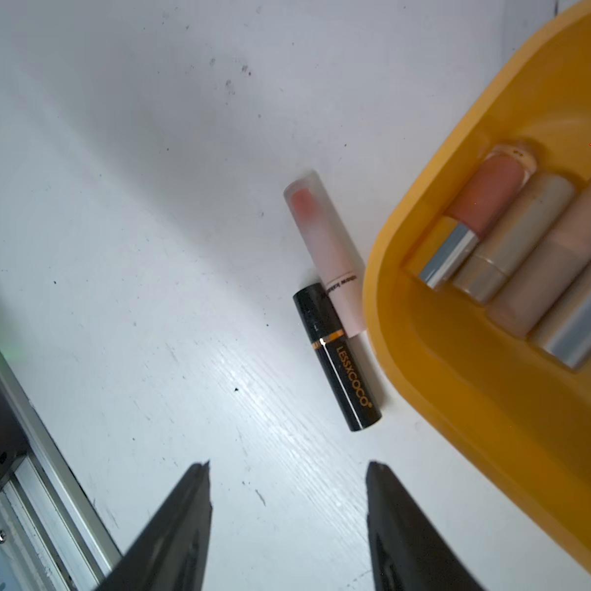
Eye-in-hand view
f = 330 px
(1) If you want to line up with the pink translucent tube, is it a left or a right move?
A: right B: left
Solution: A
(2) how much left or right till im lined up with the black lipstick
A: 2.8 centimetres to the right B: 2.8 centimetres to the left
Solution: A
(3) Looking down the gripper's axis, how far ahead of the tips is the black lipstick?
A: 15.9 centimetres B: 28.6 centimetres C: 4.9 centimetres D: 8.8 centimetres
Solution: D
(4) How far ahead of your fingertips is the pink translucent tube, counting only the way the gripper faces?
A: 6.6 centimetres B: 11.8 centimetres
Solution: B
